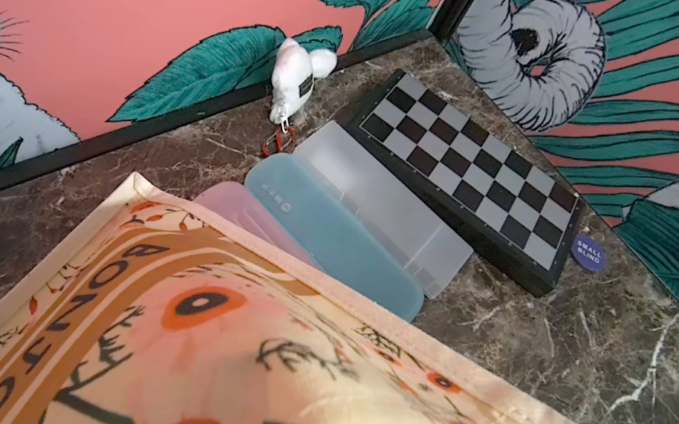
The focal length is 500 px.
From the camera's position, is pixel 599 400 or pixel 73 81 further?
pixel 599 400

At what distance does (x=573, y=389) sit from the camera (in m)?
0.546

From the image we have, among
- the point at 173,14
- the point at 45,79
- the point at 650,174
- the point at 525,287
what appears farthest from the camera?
the point at 650,174

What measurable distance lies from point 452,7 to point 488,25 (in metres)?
0.061

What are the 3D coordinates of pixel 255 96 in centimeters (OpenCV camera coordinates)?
(-11.0, -13.3, 62.5)

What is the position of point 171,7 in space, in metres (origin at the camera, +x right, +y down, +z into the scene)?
(-0.166, -0.184, 0.479)

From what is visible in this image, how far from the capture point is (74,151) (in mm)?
495

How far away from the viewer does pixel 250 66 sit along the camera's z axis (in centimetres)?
62.2

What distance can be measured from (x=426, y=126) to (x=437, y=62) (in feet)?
0.588

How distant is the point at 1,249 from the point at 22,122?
11.9cm

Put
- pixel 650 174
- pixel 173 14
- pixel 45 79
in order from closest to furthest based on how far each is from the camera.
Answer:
pixel 45 79
pixel 173 14
pixel 650 174

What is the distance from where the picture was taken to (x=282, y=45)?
633mm

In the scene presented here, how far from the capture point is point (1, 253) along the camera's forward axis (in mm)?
400

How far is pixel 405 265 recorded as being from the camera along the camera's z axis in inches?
20.80

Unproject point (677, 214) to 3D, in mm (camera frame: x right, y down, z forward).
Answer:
(427, 7, 712)

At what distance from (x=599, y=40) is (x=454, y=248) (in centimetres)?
35.5

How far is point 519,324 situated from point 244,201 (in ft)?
1.059

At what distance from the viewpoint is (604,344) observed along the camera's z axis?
0.595 m

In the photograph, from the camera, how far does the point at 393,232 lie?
21.35 inches

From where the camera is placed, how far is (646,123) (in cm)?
70.5

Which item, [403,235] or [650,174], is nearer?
[403,235]

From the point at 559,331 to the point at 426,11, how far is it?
1.577 ft

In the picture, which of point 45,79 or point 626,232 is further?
point 626,232
